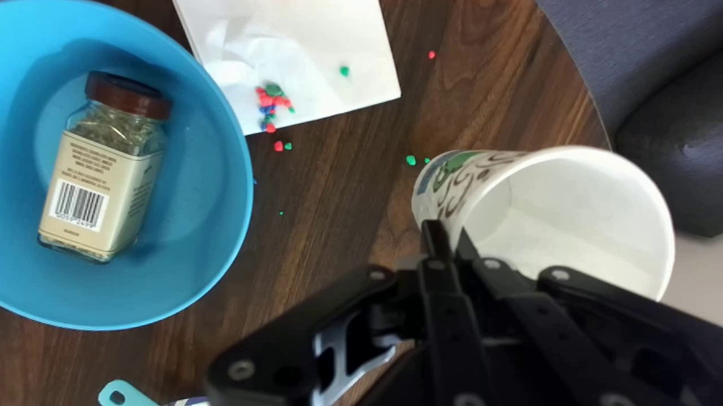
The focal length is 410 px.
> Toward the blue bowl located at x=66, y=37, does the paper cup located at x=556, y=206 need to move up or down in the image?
up
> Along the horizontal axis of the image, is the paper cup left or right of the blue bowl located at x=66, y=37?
right
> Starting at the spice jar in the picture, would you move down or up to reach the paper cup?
down
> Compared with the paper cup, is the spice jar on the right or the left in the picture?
left
